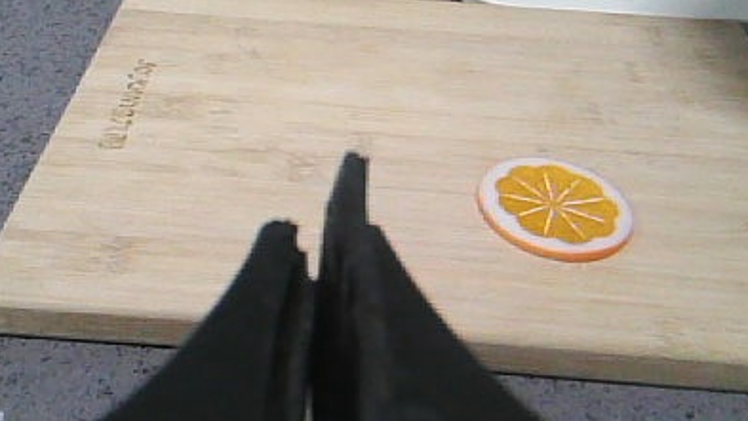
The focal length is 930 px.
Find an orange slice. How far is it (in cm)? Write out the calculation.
Position in the image: (551, 206)
Opposite edges: (479, 184), (629, 234)
Size in the image = sqrt((629 - 479)**2 + (234 - 184)**2) = 158 px
Physical size ~ 5.8 cm
Distance from the camera = focal length * physical size / size in the image = 930 * 5.8 / 158 = 34.1 cm
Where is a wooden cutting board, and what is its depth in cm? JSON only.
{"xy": [221, 101], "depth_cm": 41.3}
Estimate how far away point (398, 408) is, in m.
0.08
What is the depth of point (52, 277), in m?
0.32
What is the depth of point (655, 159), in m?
0.39
